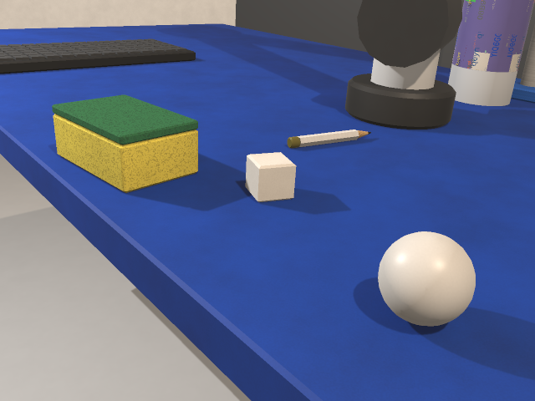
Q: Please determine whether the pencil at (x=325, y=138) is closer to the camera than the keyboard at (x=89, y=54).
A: Yep
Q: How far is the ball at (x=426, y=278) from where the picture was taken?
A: 206 mm
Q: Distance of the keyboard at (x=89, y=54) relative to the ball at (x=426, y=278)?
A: 635 mm
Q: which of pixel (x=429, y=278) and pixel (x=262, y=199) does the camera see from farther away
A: Pixel (x=262, y=199)
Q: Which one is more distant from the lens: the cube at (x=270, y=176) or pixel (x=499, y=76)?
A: Pixel (x=499, y=76)
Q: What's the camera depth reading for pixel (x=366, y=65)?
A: 847 mm
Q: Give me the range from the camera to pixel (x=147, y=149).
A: 336 mm
